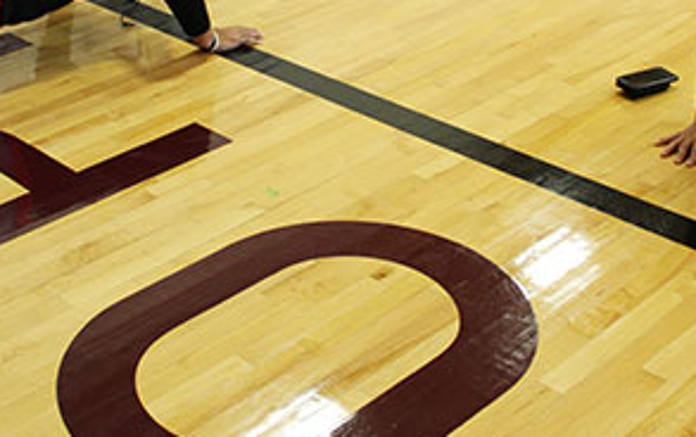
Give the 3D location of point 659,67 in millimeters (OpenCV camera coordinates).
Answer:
(957, -463, 3660)

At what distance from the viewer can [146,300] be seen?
276cm

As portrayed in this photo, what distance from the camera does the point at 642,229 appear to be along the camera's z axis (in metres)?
2.95

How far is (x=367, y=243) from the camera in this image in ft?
9.62

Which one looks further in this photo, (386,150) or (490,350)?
(386,150)

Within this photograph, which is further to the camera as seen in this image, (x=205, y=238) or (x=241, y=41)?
(x=241, y=41)

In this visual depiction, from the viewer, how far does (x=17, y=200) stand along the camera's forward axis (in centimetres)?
316

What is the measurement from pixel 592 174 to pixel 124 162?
4.14ft

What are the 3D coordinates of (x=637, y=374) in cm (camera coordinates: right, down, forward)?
(60, 32, 249)

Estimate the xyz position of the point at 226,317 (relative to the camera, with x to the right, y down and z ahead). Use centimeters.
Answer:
(-27, 22, 270)

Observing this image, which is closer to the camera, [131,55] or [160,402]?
[160,402]

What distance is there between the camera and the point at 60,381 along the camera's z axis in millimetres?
2537

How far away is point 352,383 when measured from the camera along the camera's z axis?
2502 mm

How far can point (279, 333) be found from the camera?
8.69 feet

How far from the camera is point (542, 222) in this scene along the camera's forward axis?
299 cm

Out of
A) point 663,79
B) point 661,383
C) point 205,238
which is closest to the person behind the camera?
point 661,383

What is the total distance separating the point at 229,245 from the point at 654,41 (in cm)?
171

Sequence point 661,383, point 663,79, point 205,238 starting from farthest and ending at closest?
point 663,79, point 205,238, point 661,383

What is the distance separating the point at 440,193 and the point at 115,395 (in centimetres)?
103

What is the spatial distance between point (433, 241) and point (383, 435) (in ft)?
2.24

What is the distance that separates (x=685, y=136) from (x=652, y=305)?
0.72m

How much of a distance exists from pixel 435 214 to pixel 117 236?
79 cm

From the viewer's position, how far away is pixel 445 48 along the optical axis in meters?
3.86
